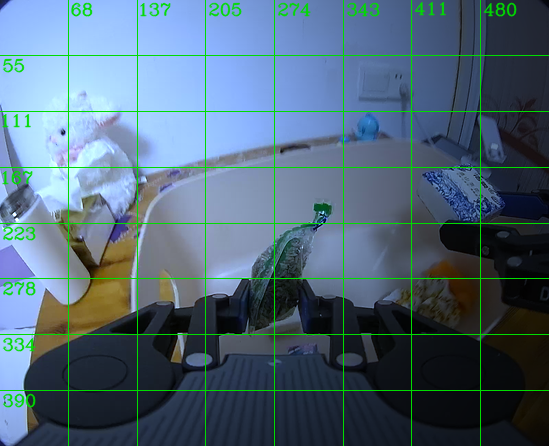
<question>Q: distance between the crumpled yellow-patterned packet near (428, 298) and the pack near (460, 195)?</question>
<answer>0.122 m</answer>
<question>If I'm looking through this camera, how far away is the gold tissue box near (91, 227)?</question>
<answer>0.292 m</answer>
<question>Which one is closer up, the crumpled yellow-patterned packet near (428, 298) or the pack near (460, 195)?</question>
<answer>the pack</answer>
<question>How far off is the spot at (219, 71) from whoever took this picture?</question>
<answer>0.408 m</answer>
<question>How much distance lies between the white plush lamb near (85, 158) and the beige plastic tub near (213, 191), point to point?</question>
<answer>0.251 m</answer>
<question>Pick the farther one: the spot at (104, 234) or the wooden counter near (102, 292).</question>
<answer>the spot at (104, 234)</answer>
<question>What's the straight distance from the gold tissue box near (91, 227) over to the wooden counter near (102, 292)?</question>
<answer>0.094 m</answer>
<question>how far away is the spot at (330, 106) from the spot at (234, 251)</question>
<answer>0.420 m</answer>
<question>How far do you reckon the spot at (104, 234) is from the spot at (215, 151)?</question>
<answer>0.283 m</answer>
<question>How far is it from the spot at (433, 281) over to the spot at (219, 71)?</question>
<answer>0.471 m</answer>
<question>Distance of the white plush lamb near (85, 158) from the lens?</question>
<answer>0.299 m</answer>
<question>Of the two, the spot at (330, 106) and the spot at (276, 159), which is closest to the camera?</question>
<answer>the spot at (276, 159)</answer>
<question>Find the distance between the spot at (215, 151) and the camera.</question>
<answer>0.509 m</answer>
